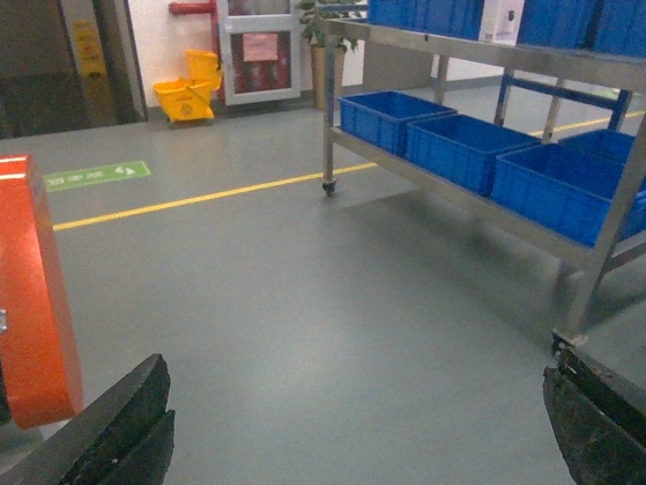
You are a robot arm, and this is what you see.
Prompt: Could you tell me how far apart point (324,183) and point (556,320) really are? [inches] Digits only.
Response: 54.1

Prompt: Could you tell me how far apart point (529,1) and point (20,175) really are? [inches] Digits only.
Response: 62.9

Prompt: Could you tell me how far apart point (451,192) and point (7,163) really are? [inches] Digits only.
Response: 55.8

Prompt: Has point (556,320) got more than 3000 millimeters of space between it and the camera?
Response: no

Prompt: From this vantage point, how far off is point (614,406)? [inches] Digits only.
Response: 3.2

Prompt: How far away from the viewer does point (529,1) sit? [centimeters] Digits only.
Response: 157.4

